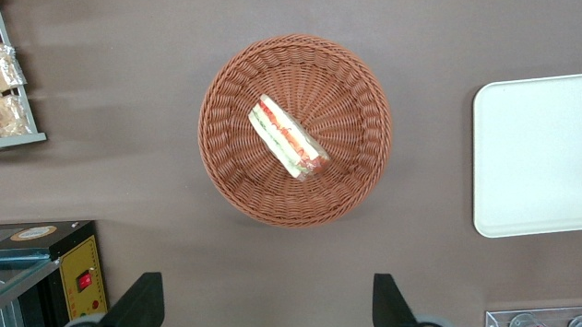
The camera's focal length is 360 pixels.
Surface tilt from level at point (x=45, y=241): 89°
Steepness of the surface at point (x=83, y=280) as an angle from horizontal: 90°
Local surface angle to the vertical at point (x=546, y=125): 90°
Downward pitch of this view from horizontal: 79°
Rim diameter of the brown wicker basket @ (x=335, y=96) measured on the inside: 11 inches
